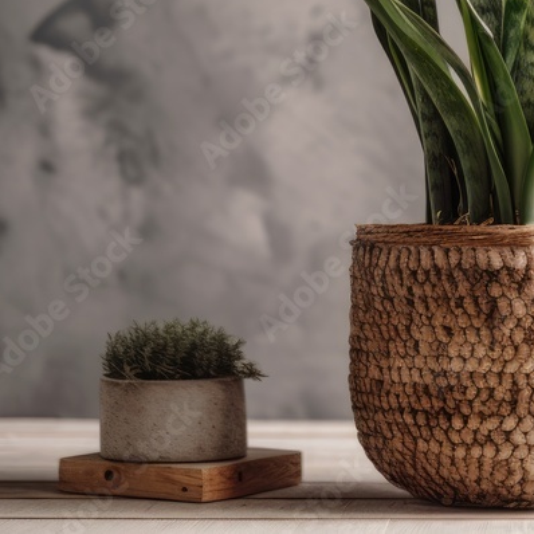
Input: What's the range from the camera to the wooden coaster?
Output: Estimated at 119.6 cm.
Input: Depth to the concrete pot at (x=172, y=420), please.
Output: Its depth is about 121.4 cm.
Input: In the actual world, point (x=519, y=273) is how far from the wooden coaster at (x=181, y=476)?
Output: My estimate is 25.8 cm.
Input: Depth of point (x=405, y=404) from the viewer?
Output: About 114.1 cm.
Input: Tell me the distance from the viewpoint to point (x=438, y=403).
Output: Close to 112.9 cm.
Input: For this image, determine the depth of point (x=519, y=273).
Output: Point (x=519, y=273) sits about 111.8 cm away.
